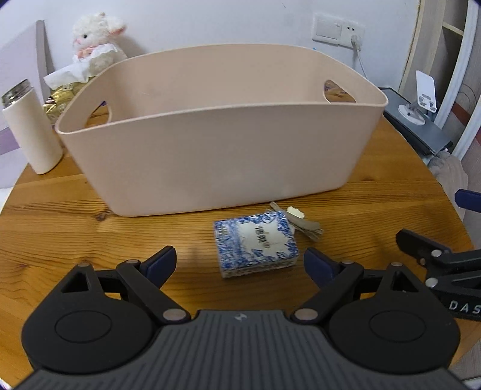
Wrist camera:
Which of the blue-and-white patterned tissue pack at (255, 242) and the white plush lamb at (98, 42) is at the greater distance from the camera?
The white plush lamb is further.
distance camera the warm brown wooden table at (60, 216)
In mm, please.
The depth is 214 mm.
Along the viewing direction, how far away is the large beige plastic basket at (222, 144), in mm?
149 mm or so.
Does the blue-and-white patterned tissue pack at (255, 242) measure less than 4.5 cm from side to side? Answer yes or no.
No.
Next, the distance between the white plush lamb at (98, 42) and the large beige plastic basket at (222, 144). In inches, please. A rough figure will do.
It's about 20 in.
